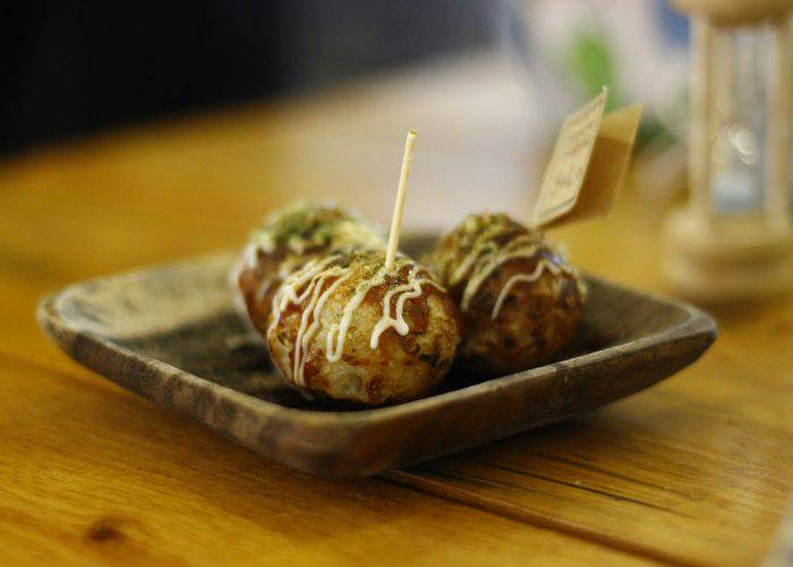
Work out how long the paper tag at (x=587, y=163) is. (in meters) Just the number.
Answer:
0.034
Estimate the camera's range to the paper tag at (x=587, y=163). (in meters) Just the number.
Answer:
0.365
